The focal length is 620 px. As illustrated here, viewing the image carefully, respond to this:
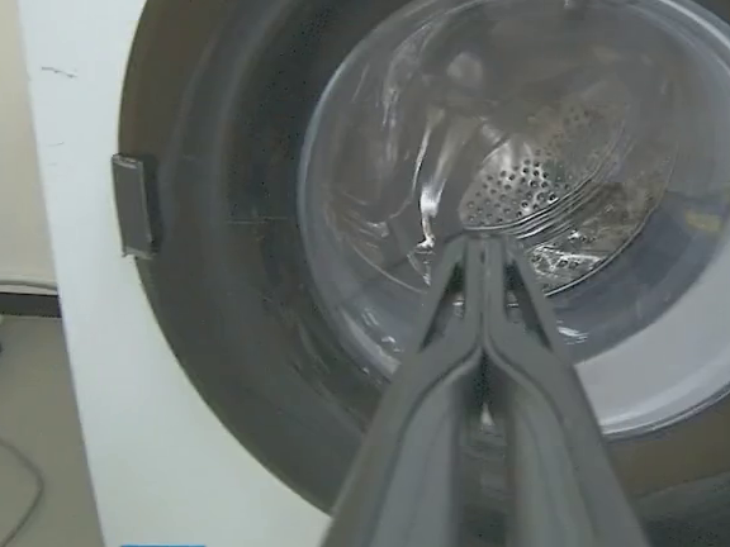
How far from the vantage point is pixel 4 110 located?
0.974m

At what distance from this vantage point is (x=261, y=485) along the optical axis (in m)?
0.550

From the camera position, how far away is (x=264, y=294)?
1.419 ft

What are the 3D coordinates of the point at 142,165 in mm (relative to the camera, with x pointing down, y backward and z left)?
(-62, -380, 123)

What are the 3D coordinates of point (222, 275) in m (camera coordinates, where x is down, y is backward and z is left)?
(0.000, -0.420, 0.087)

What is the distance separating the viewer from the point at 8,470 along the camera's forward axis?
86.2 cm

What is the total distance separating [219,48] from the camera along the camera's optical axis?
0.351 m

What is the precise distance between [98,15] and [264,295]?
0.624ft

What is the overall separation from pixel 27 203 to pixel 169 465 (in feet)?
2.175

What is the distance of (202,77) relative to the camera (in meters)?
0.359

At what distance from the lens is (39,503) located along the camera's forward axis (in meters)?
0.817

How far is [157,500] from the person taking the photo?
56.3 cm

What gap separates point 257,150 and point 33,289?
0.853 metres

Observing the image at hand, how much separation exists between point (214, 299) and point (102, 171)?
10.3 cm

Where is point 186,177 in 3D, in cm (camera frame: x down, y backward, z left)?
(-5.6, -38.6, 10.1)

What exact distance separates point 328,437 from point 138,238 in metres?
0.183

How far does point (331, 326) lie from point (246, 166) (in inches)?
5.11

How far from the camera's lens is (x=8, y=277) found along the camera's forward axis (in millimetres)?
1110
